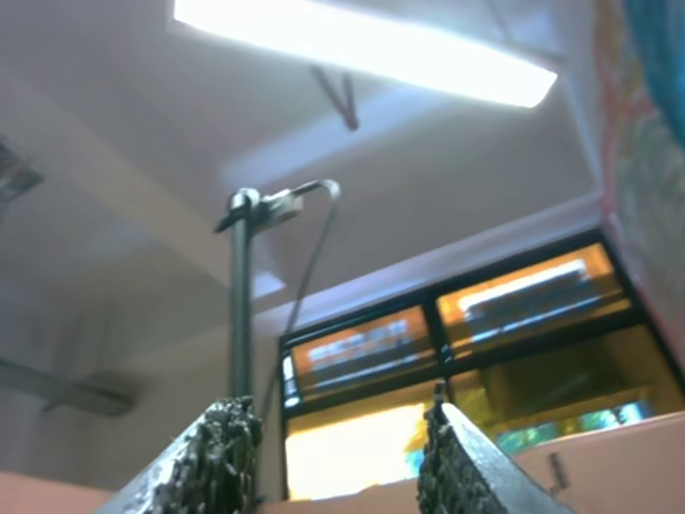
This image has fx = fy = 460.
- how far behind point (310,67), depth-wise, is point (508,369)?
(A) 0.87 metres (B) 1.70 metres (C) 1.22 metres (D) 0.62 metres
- A
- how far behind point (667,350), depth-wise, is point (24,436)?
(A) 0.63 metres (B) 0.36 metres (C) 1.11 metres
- C
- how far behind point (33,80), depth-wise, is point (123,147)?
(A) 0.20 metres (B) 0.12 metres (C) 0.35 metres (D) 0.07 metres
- C
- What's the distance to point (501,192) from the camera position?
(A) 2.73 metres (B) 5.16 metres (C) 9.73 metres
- A
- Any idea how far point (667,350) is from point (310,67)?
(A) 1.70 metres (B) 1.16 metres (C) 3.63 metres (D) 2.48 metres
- D
